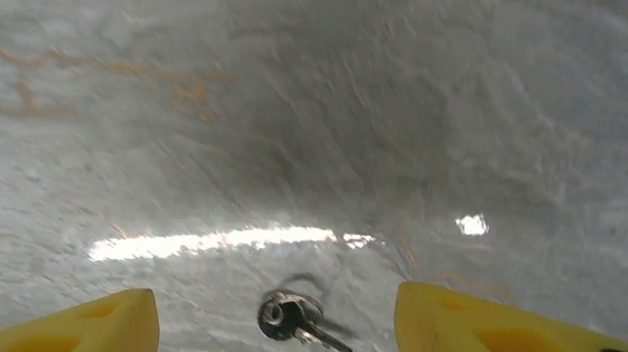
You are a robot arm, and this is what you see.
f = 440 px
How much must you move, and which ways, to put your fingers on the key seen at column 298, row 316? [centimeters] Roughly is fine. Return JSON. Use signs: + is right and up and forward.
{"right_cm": 1, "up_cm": -3, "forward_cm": 3}
